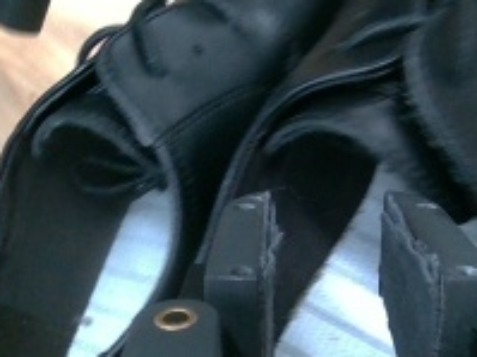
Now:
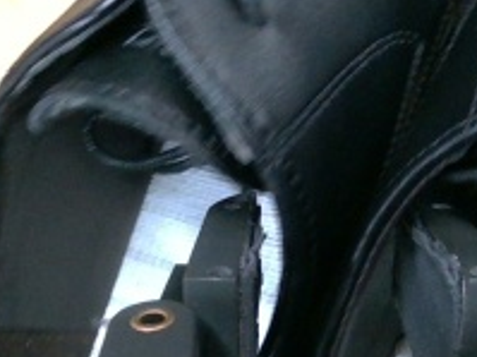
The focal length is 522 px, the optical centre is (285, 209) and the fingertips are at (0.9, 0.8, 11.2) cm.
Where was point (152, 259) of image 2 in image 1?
[121, 274]
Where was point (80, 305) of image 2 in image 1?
[64, 303]
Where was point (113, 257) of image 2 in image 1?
[93, 269]
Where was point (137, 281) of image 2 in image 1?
[110, 290]
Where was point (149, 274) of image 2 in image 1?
[119, 285]
